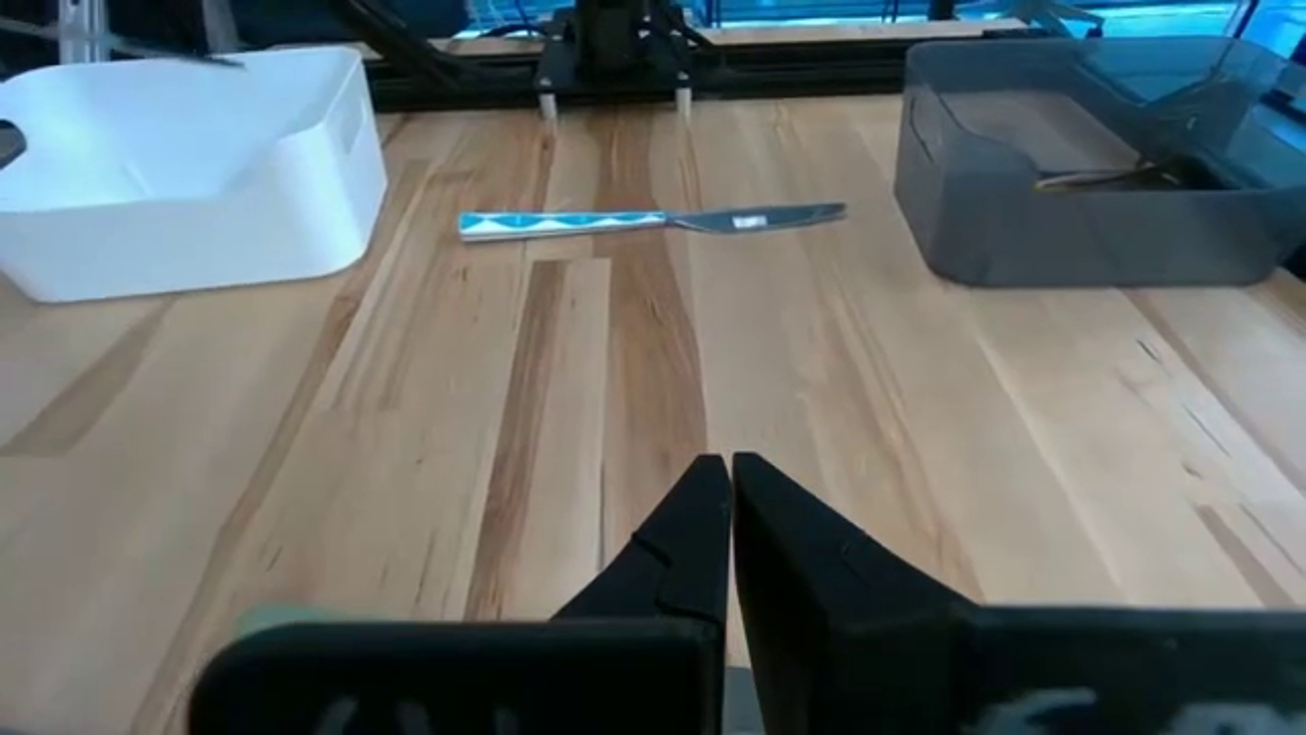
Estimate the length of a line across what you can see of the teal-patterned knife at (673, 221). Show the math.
True span ≈ 22.7 cm
Edge pixels: (459, 228), (839, 217)
Apparent span = √((839 - 459)² + (228 - 217)²) = 380 px
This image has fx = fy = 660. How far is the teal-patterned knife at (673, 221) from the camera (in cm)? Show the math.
Depth = focal length · true span / apparent span = 660 · 22.7 / 380 = 39.4 cm
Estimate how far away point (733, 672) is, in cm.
20.6
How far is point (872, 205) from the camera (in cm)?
41.0
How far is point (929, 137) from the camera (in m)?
0.344
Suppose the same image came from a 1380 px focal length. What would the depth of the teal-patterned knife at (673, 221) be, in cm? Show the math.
Depth = focal length · true span / apparent span = 1380 · 22.7 / 380 = 82.4 cm
